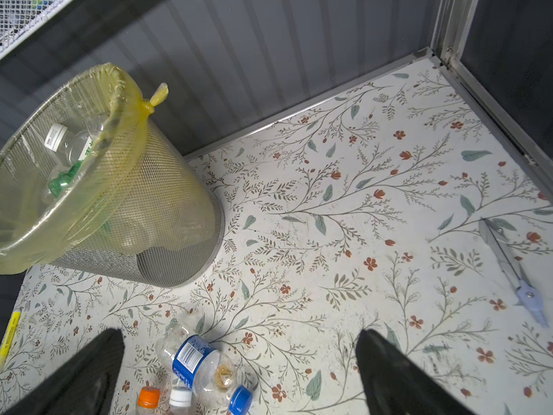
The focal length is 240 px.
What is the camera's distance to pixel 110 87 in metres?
0.29

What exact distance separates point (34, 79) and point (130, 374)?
53.9cm

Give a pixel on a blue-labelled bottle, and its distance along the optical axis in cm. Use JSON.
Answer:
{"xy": [203, 367], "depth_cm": 31.7}

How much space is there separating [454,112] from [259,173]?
333 mm

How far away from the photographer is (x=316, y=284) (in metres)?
0.38

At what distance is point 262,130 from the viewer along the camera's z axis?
21.54 inches

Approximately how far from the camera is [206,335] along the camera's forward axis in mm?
391

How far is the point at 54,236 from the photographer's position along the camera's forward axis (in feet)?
0.67

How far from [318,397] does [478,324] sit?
0.659 feet

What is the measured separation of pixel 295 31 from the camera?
17.30 inches

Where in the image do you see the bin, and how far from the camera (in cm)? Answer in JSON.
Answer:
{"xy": [87, 202], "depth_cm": 21.1}

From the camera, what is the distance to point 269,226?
0.44m

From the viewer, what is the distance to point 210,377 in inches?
12.20

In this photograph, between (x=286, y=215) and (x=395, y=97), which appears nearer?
(x=286, y=215)

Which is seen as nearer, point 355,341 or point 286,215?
point 355,341

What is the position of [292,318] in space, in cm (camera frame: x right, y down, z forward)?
(2.0, 15.3, 36.5)

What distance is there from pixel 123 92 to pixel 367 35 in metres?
0.44

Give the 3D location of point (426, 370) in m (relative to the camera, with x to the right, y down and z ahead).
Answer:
(0.166, 0.172, 0.302)

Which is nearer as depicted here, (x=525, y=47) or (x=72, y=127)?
(x=72, y=127)
